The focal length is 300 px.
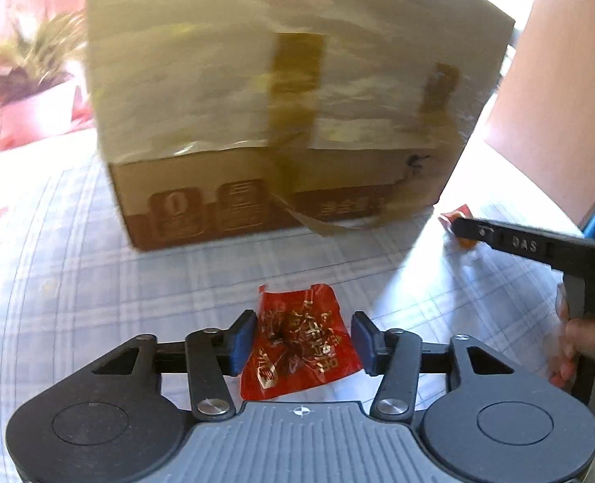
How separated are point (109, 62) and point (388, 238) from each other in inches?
8.38

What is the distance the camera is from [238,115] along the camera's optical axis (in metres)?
0.140

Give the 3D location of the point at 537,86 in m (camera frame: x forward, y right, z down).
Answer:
(0.359, 0.428, -0.280)

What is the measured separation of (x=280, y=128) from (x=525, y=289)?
245mm

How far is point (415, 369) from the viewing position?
0.244 ft

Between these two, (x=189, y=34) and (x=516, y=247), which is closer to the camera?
(x=189, y=34)

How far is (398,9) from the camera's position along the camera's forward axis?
0.378 feet

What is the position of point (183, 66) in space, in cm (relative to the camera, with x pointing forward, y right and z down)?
(11.1, -5.0, -7.7)

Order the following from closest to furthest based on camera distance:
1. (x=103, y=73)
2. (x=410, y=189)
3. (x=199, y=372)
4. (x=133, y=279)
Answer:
(x=199, y=372) < (x=103, y=73) < (x=133, y=279) < (x=410, y=189)

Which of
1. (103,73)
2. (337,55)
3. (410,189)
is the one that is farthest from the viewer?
(410,189)

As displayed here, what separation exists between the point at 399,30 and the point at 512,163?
19.08 inches

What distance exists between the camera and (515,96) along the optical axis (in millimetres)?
410

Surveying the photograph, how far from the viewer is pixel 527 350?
0.169m

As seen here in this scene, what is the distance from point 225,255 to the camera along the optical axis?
190 mm

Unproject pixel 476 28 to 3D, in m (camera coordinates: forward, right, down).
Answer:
(0.132, 0.114, -0.137)

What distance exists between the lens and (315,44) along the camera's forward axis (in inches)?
4.86

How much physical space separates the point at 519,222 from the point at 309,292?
295mm

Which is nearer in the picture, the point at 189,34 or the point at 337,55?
the point at 189,34

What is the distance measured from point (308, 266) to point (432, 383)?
108mm

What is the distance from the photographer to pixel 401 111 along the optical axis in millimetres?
166

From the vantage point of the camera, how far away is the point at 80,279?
15.6cm

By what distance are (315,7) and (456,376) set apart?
6.07 inches

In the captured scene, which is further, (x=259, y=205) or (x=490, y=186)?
(x=490, y=186)
